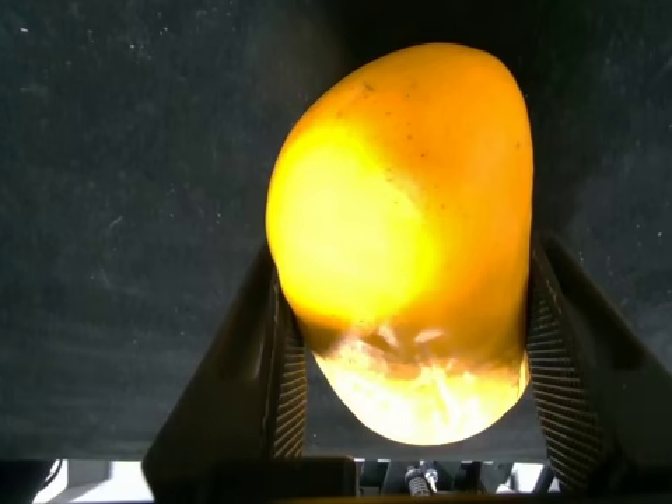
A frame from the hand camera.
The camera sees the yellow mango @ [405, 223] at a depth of 2.9 in.
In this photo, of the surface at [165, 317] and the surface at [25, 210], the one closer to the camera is the surface at [25, 210].
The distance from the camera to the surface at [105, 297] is 6.0 in.
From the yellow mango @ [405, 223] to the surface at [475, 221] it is 0.5 in.
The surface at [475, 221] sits 2.9 in from the camera.
